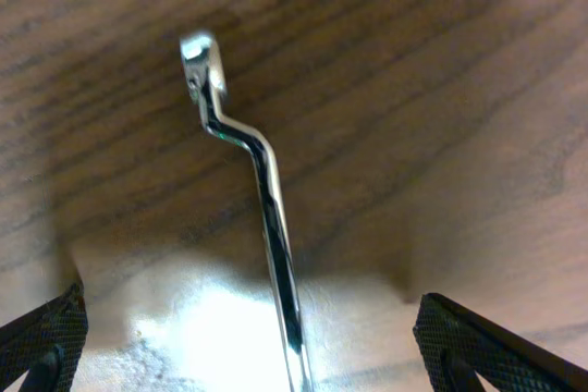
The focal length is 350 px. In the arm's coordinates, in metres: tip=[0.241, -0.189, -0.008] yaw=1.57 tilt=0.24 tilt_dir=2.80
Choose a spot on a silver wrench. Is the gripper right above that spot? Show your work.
Silver wrench: pixel (205, 81)
Where the gripper would land: (244, 313)
Gap right in the picture ≈ -0.009 m
Gap up in the picture ≈ 0.063 m
Picture right, in the arm's axes = (cos(yaw), sin(yaw)) = (cos(1.57), sin(1.57)) = (0.001, 1.000)
Picture up, in the arm's axes = (-sin(yaw), cos(yaw)) = (-1.000, 0.001)
Move = gap right × picture right + gap up × picture up = -0.009 × (0.001, 1.000) + 0.063 × (-1.000, 0.001) = (-0.063, -0.009) m
Goal = tip + move = (0.241, -0.189) + (-0.063, -0.009) = (0.178, -0.198) m
Length of the move = √((-0.063)² + (-0.009)²) = 0.064 m
Lined up (within 0.02 m)? 0.064 ≥ 0.02, so no
